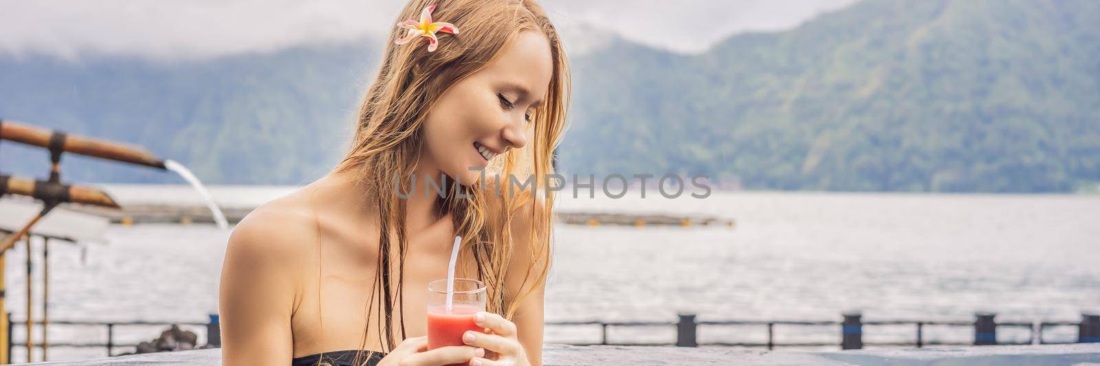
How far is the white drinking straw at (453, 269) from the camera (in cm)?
144.0
